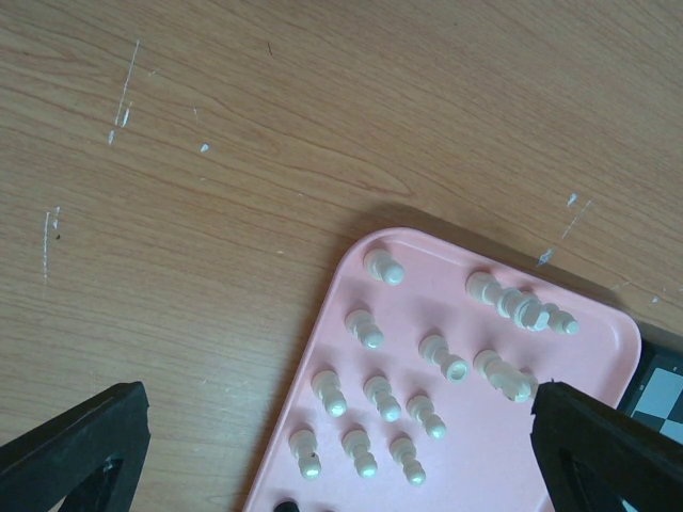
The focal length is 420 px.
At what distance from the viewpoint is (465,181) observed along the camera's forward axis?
23.2 centimetres

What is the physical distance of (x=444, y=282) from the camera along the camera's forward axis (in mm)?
240

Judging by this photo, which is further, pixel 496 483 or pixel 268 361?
pixel 496 483

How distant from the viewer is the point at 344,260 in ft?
0.69

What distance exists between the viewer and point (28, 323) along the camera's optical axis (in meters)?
0.20

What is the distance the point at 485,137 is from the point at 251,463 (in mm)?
227

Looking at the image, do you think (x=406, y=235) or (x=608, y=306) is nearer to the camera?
(x=406, y=235)

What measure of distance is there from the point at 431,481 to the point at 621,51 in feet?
0.94

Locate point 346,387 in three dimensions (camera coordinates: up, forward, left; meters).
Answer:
(-0.075, 0.240, -0.005)

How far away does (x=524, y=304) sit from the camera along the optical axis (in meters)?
0.20

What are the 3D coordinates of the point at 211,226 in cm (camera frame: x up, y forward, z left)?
(1.6, 20.5, 6.2)

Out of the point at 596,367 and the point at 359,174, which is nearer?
the point at 359,174

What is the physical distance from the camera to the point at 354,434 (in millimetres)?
245

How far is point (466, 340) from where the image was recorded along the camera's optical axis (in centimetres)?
25.3

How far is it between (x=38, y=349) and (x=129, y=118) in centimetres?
11.8

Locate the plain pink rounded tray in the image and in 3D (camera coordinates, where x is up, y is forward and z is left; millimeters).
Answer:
[502,460], at (-138, 282, -112)

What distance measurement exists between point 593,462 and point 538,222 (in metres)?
0.20

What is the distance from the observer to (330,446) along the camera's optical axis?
0.808ft
